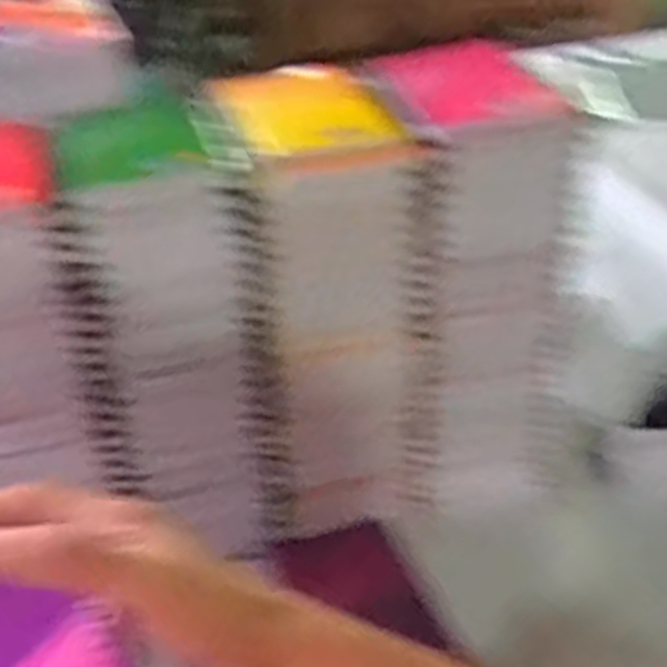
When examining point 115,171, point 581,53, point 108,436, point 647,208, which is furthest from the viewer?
point 581,53

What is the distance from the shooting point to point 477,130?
1.718ft

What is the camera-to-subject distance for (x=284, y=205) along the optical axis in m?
0.524

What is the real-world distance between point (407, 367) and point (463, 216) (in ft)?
0.325

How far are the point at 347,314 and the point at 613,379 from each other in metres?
0.213

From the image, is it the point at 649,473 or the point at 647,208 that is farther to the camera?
the point at 647,208

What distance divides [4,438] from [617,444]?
37.4 cm

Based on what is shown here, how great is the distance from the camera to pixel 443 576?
59.4 centimetres

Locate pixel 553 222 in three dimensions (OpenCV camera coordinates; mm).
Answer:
(126, -64, 578)

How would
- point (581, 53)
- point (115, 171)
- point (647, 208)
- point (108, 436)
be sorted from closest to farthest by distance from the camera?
point (115, 171)
point (108, 436)
point (647, 208)
point (581, 53)

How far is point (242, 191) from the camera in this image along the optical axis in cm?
51.6

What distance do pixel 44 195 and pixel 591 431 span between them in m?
0.362

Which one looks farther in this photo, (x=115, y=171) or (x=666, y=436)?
(x=666, y=436)

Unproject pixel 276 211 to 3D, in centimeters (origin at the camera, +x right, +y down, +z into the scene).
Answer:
(-3.1, -6.5, 52.4)

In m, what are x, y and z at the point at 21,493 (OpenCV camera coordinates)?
(-0.114, 0.059, 0.350)

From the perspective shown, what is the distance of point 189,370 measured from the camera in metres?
0.567

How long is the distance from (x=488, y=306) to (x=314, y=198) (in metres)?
0.138

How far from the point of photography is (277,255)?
0.540 meters

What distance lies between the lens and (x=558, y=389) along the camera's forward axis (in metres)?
0.642

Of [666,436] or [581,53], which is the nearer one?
[666,436]

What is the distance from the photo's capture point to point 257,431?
59.9cm

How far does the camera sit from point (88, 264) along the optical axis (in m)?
0.519

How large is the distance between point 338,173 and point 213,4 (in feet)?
8.116
